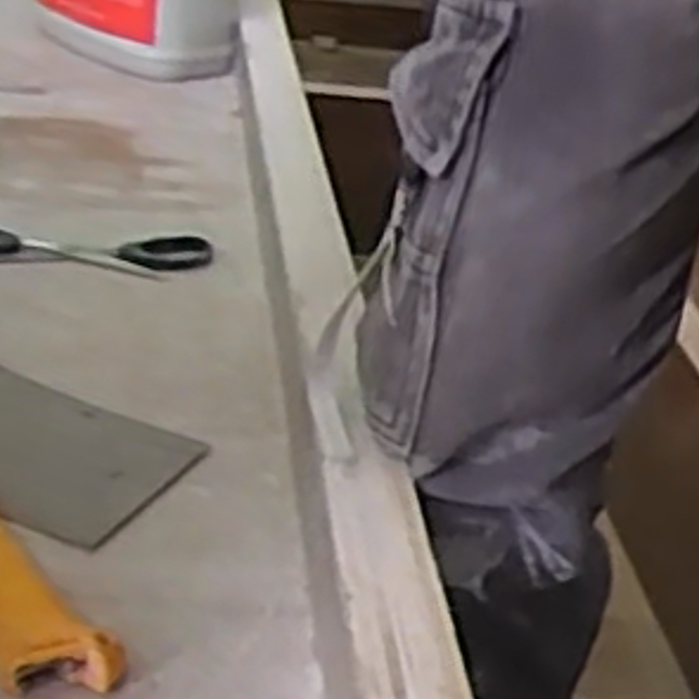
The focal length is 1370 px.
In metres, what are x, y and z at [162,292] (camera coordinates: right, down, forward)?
(-0.101, -0.030, 0.733)

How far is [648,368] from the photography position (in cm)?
51.3

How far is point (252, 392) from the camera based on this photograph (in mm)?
648

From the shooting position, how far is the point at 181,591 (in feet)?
1.695

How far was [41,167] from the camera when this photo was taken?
35.36 inches

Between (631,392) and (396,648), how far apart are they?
0.494 feet

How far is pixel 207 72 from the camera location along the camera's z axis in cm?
109.6

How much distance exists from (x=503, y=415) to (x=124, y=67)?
70.6 centimetres

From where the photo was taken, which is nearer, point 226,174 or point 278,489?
point 278,489

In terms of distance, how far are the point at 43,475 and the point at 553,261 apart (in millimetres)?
229

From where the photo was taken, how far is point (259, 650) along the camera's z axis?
48.7 centimetres

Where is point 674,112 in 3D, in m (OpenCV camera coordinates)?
(0.104, -0.075, 0.452)

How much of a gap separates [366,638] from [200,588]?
109mm

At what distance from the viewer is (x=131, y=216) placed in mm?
828

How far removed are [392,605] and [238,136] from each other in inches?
24.01

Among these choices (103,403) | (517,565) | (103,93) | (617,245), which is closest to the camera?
(617,245)

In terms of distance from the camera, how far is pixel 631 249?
0.484 meters

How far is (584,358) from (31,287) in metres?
0.351

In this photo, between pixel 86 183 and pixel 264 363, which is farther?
pixel 86 183

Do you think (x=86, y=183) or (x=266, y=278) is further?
(x=86, y=183)

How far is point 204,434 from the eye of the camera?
2.000ft

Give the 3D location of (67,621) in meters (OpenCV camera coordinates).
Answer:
(-0.095, 0.092, 0.451)

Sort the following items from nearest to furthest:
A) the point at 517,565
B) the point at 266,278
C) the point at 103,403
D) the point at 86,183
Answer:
the point at 517,565 < the point at 103,403 < the point at 266,278 < the point at 86,183
